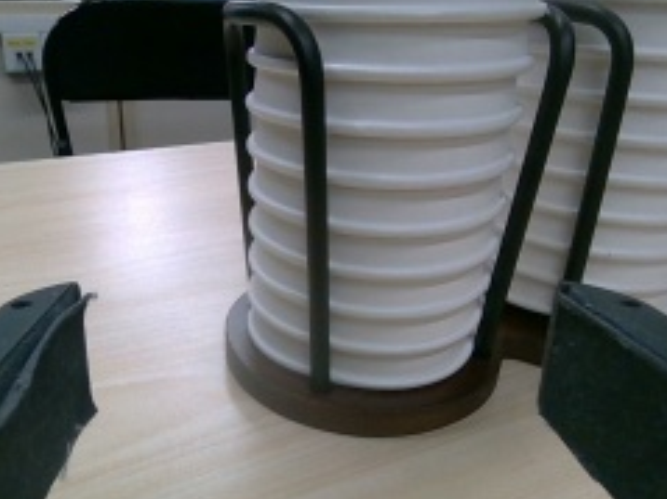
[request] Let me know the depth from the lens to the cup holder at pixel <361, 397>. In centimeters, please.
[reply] About 20.2 centimeters
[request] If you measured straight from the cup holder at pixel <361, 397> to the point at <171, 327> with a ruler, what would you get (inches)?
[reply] About 3.8 inches
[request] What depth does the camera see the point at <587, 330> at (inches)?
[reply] About 3.6 inches
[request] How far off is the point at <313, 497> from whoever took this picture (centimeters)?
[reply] About 17.3 centimeters
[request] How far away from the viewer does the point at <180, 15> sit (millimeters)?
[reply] About 940 millimeters
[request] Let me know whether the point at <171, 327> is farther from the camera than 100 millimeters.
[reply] Yep
